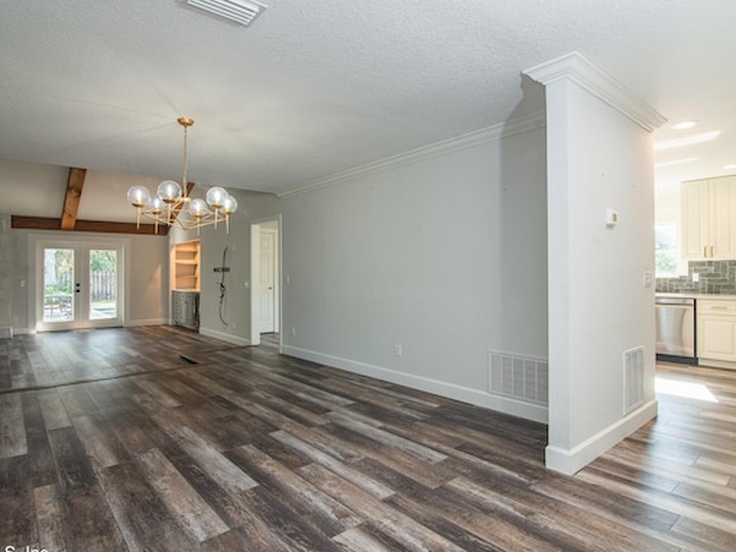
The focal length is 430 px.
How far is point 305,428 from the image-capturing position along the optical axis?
3.43 meters

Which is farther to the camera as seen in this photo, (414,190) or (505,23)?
(414,190)

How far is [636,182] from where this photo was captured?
3.39 meters

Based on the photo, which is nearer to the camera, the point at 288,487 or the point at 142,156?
the point at 288,487

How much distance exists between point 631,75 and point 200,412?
13.7 ft

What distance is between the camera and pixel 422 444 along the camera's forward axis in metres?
3.12

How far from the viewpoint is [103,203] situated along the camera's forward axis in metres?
8.76

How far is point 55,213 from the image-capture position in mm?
8873

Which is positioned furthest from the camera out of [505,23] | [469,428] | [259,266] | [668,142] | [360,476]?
[259,266]

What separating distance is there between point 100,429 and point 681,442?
14.4 ft

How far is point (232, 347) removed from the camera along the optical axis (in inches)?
282

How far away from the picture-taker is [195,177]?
5.50m

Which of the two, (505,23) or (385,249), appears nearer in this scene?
(505,23)

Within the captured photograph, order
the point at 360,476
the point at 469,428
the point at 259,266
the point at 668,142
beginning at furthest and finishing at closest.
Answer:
the point at 259,266 > the point at 668,142 > the point at 469,428 > the point at 360,476

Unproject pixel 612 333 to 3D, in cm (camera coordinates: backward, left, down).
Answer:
(-309, -170, 40)

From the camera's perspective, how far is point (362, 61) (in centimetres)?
258

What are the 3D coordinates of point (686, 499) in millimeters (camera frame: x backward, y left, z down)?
(-2429, -1727, 1216)

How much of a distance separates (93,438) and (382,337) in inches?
115

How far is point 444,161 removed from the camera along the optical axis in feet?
14.0

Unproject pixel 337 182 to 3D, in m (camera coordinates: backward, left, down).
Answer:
(-5.54, 0.40, -1.21)

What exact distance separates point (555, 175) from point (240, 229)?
233 inches

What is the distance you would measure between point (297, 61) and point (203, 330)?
7.33 m

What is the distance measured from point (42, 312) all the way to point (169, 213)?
7.47m
